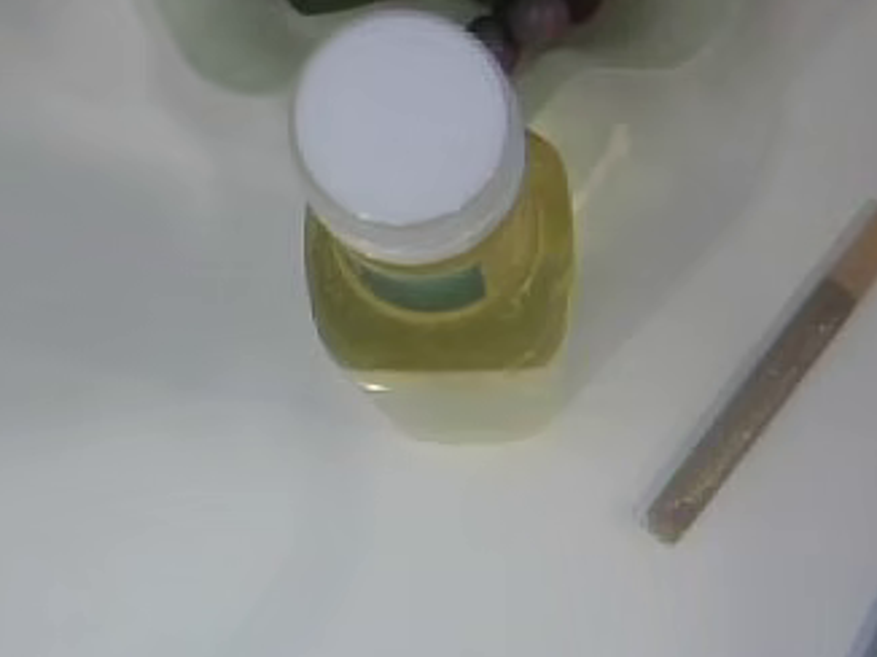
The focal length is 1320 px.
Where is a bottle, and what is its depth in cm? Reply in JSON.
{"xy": [442, 230], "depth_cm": 23.0}
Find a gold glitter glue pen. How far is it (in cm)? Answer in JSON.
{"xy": [859, 267], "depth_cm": 42.1}
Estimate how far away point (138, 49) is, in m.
0.436
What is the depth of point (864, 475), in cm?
42.1
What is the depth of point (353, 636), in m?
0.416
